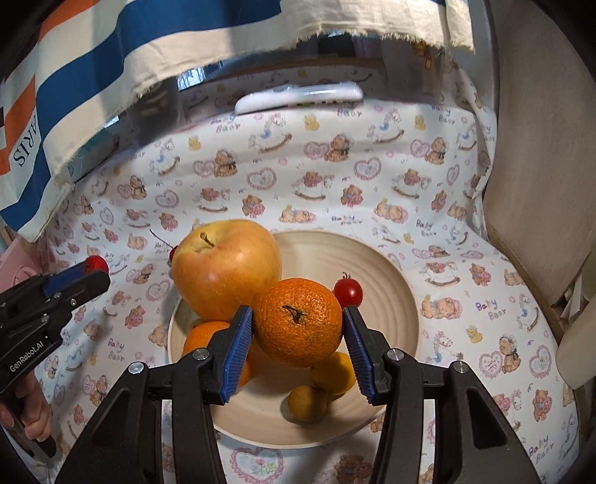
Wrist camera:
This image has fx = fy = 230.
Query: Report the depth value at the orange at pixel <298, 321>.
Result: Roughly 10.4 centimetres.
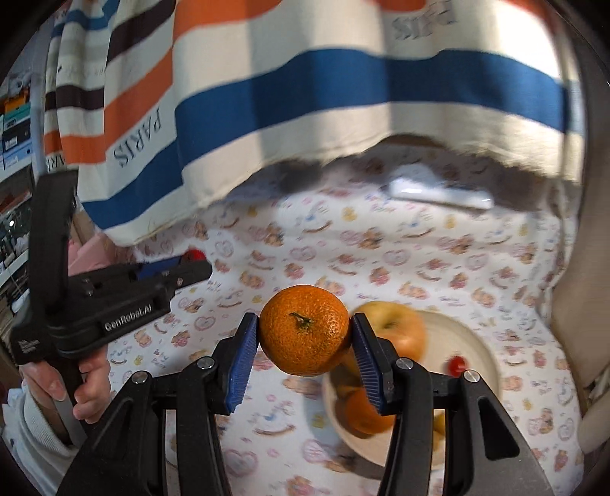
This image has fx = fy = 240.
Query: Report the depth value at the cream bowl at pixel <484, 363>.
Result: Roughly 18.9 centimetres.
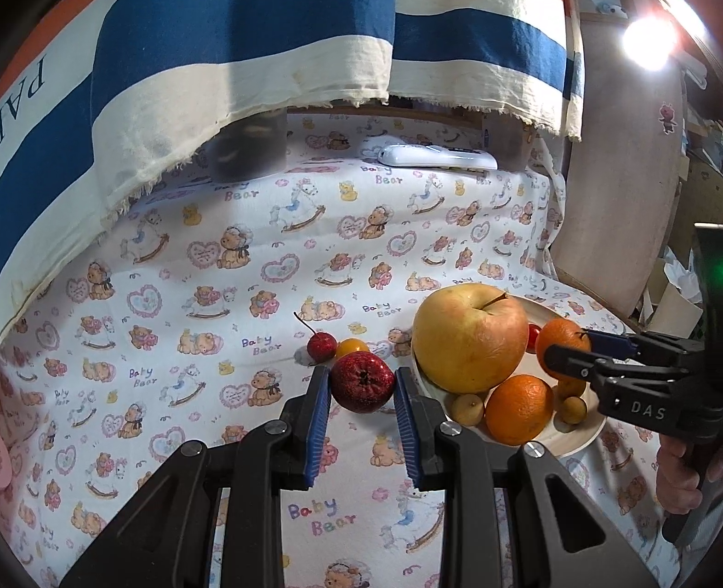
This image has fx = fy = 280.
Query: Report the depth value at the glittery red fruit at pixel <362, 382>.
Result: Roughly 11.1 centimetres.
